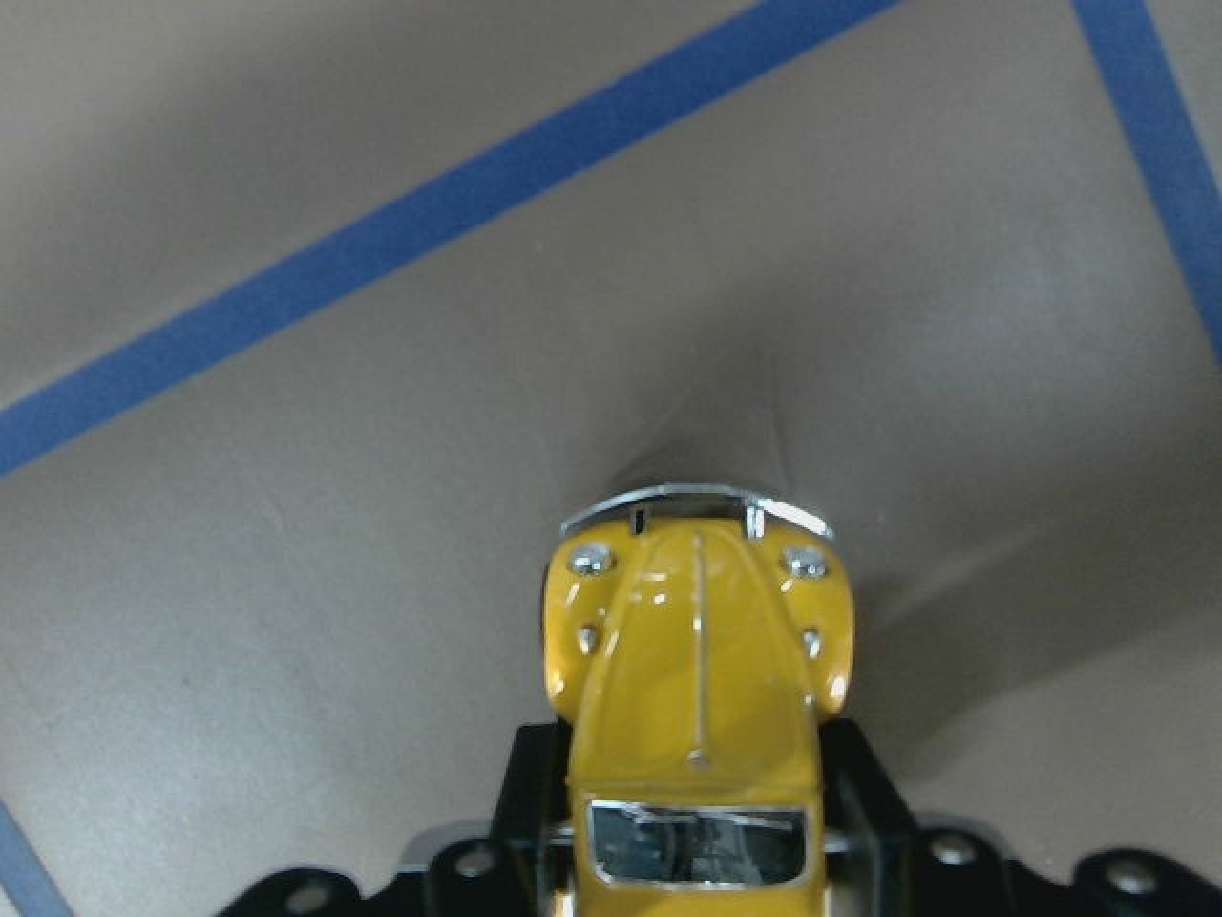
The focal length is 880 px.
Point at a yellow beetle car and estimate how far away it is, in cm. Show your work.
Position in the image: (697, 600)
Edge pixels: (550, 700), (842, 700)
Span in pixels = 842 − 550 = 292 px
True span ≈ 4.8 cm
Distance from the camera = focal length × true span / span in pixels = 880 × 4.8 / 292 = 14.5 cm
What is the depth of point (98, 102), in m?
0.155
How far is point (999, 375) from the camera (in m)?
0.156
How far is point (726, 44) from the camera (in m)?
0.149
